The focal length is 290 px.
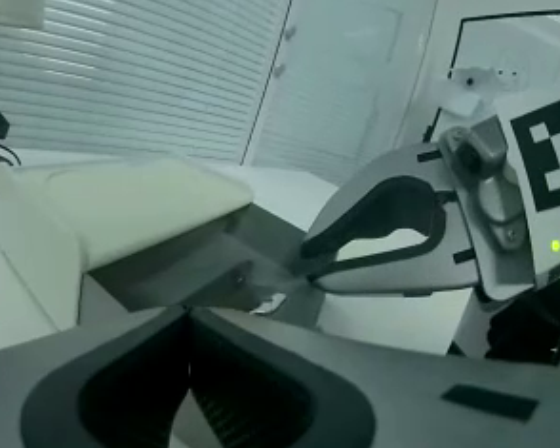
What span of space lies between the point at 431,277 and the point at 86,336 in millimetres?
170

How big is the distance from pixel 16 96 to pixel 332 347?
550 millimetres

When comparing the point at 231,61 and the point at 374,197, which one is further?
the point at 231,61

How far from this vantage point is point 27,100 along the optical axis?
1.075 ft

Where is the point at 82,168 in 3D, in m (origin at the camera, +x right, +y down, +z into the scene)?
(-0.184, -0.048, 0.225)

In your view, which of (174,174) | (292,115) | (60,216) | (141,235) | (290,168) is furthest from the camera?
(290,168)

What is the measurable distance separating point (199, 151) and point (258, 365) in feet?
2.14

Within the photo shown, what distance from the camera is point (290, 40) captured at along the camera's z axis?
2.256 ft

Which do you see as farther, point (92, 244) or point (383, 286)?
point (383, 286)

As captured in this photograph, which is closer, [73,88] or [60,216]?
[60,216]

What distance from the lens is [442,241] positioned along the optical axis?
172 mm

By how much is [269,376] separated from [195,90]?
62.3 centimetres

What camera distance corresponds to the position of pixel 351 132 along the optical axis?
45.51 inches

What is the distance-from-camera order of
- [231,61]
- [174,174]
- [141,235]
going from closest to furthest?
[141,235] < [174,174] < [231,61]

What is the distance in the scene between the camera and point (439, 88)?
4.443 feet

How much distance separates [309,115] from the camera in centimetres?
90.1

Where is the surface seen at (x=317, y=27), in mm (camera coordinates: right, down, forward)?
(139, -554, 737)

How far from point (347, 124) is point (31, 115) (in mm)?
1049

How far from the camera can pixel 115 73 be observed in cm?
42.1

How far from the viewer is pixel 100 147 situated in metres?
0.47

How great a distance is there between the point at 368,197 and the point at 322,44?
2.582 ft

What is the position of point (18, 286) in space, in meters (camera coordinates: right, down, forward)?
(-0.197, 0.061, 0.166)

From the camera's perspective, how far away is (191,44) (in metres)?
0.51
